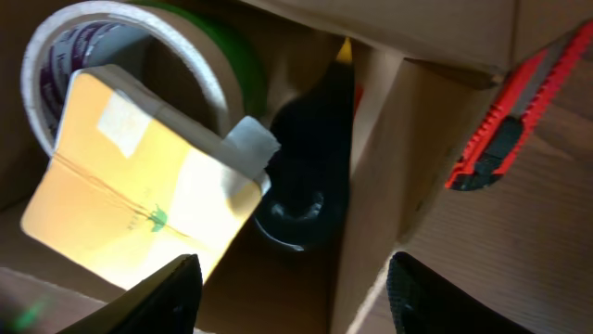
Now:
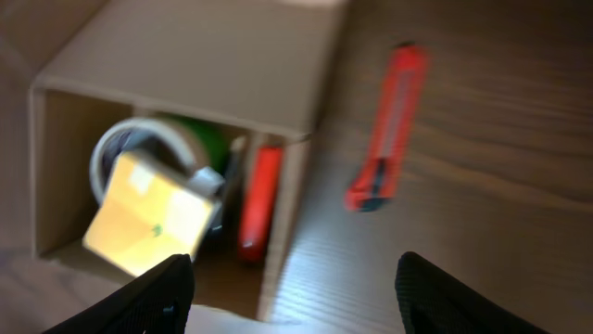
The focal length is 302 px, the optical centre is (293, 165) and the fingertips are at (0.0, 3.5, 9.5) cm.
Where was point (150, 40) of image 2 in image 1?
out of view
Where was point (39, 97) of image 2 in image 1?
out of view
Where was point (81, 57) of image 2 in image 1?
out of view
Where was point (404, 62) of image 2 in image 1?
out of view
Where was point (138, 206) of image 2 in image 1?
[119, 175]
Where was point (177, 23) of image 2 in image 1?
out of view
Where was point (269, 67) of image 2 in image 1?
out of view
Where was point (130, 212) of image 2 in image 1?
[103, 185]
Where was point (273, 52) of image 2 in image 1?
out of view
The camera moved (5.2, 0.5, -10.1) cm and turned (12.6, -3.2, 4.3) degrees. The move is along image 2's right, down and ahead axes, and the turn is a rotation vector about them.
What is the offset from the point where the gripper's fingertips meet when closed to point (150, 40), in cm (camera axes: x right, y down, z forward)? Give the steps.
Same point in image 1: out of view, so can't triangulate
Depth: about 22.3 cm
Right of the camera: about -10.7 cm
Down from the camera: about -9.4 cm
Offset = (right, down, depth) - fingertips = (-10.7, -9.4, 22.3) - (0.0, 3.5, 9.5) = (-10.7, -12.9, 12.8) cm
Would closing now pinch that exact spot? no
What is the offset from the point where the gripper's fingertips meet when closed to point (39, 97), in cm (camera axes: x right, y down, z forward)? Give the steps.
Same point in image 1: out of view, so can't triangulate
Depth: about 20.7 cm
Right of the camera: about -17.7 cm
Down from the camera: about -4.7 cm
Offset = (right, down, depth) - fingertips = (-17.7, -4.7, 20.7) - (0.0, 3.5, 9.5) = (-17.7, -8.2, 11.2) cm
Would closing now pinch that exact spot? no
